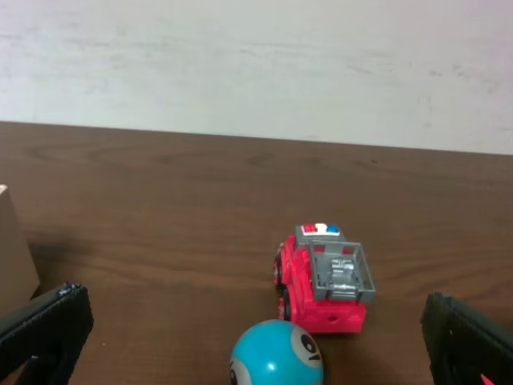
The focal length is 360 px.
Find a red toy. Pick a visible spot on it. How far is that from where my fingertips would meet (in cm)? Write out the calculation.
Where the fingertips would meet: pixel (252, 316), depth: about 9.5 cm
Red toy: pixel (323, 301), depth: about 22.8 cm
Forward = object depth - fingertip depth = 22.8 - 9.5 = 13.3 cm
Right of the fingertips: about 4.6 cm
Down from the fingertips: about 3.9 cm
Distance = sqrt(forward^2 + right^2 + down^2) = sqrt(13.3^2 + 4.6^2 + 3.9^2) = 14.6 cm
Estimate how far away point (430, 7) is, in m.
0.51
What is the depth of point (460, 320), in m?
0.08
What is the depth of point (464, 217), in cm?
44.1
